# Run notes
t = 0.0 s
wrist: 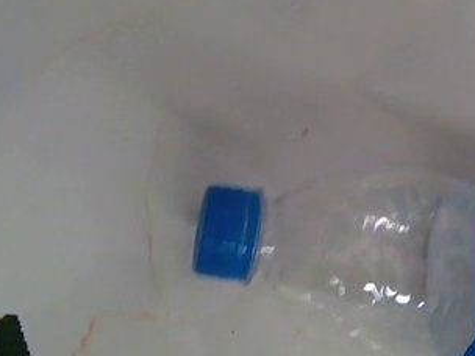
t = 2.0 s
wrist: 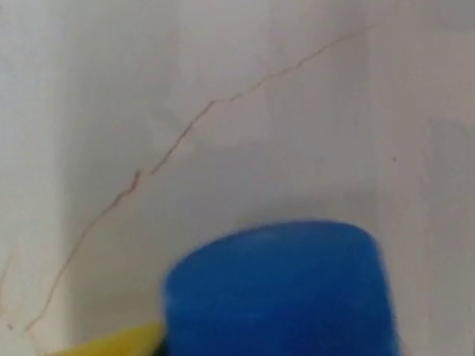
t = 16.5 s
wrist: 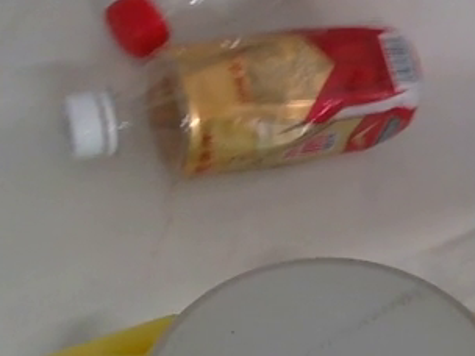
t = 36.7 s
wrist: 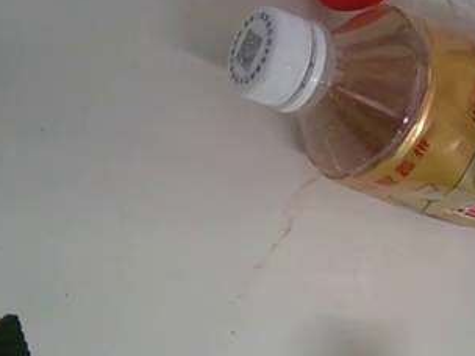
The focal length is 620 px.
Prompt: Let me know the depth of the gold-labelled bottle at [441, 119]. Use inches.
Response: 7.6 inches

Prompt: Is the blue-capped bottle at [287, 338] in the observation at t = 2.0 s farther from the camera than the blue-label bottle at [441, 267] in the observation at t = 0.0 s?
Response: nope

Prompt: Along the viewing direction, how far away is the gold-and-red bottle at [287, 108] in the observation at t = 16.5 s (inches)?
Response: 11.8 inches

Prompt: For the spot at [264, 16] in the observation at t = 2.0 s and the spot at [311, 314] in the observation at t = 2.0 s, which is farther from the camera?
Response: the spot at [264, 16] in the observation at t = 2.0 s

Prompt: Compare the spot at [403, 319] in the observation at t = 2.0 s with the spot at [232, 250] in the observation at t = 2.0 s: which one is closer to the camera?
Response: the spot at [232, 250] in the observation at t = 2.0 s

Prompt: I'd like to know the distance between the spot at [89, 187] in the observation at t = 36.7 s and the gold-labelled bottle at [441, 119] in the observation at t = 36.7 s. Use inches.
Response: 4.4 inches

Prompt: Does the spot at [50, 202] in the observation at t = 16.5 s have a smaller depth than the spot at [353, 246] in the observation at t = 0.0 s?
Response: nope

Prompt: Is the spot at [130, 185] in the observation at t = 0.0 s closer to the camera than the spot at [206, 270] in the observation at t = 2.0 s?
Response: nope

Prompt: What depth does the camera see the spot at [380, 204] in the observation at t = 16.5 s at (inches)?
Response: 14.7 inches

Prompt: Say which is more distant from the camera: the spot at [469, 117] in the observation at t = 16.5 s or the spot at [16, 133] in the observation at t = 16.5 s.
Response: the spot at [469, 117] in the observation at t = 16.5 s

